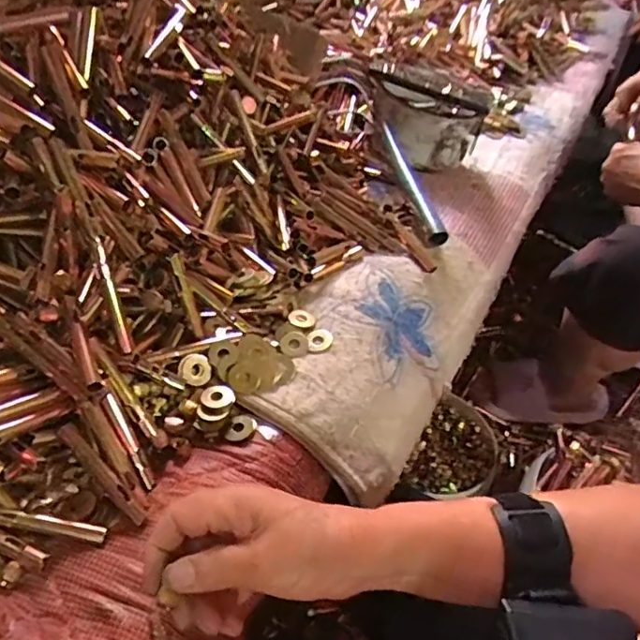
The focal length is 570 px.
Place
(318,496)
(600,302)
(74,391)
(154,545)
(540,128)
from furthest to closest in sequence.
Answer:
1. (540,128)
2. (600,302)
3. (318,496)
4. (74,391)
5. (154,545)

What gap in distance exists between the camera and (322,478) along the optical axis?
1.414 ft

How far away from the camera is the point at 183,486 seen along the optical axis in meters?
0.392

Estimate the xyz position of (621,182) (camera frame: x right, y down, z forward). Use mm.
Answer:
(399, -182, 778)

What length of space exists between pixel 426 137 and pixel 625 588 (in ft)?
1.931

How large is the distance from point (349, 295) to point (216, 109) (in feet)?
0.728

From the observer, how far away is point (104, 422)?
1.261ft

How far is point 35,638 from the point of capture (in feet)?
1.007

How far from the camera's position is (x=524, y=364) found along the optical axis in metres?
1.048

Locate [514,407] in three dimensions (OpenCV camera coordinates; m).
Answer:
(0.348, 0.157, 1.024)

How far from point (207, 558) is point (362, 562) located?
0.267ft

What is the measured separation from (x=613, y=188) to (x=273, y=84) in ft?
1.588

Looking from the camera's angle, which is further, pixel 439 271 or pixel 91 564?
pixel 439 271

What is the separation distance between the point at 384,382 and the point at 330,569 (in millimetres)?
223

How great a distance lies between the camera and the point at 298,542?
11.28 inches

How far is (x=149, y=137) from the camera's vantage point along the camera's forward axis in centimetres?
48.1

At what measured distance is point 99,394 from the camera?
0.376 meters

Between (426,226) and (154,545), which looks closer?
(154,545)

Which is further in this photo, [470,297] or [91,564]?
[470,297]

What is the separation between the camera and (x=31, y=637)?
0.307 meters

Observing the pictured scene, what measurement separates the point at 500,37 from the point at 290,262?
2.546ft

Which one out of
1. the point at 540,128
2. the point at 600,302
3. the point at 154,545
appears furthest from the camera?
the point at 540,128

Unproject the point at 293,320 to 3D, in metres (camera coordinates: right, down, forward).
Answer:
(-0.024, 0.001, 0.517)
